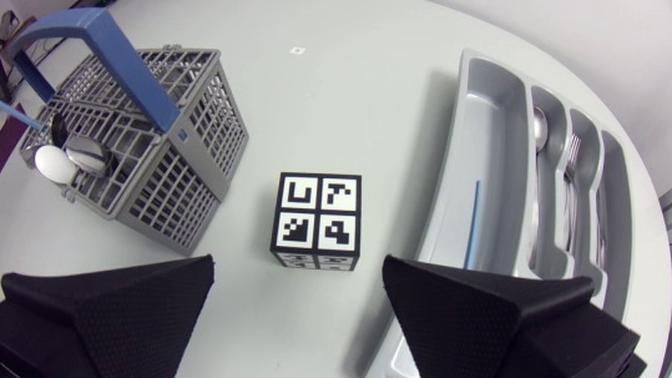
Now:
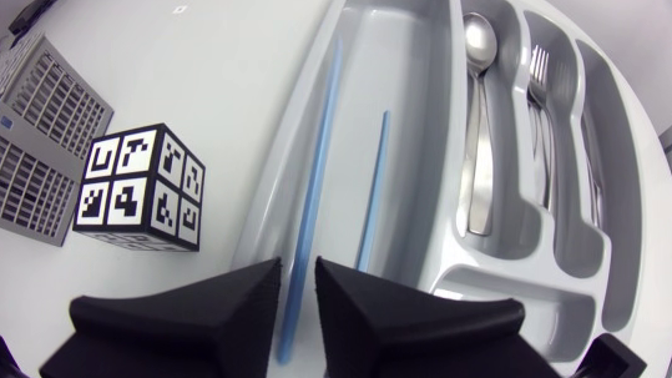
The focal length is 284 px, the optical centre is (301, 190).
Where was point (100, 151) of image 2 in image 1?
[296, 186]
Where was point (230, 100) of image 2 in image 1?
[369, 153]
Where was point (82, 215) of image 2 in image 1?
[284, 238]
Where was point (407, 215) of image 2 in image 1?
[490, 252]
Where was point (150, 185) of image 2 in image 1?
[357, 222]
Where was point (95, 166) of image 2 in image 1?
[292, 198]
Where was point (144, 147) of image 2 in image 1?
[347, 192]
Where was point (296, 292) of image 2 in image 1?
hidden
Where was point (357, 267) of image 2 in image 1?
hidden
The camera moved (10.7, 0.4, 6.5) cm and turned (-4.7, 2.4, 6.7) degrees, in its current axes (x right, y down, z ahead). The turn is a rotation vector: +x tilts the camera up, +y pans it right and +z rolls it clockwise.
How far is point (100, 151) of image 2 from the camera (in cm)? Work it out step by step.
Match in image 1: (296, 186)
Lens distortion: too large to triangulate
Depth by eye ≈ 13.8 cm
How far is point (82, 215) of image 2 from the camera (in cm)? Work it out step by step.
Match in image 1: (284, 238)
Lens distortion: too large to triangulate
Depth by eye ≈ 12.5 cm
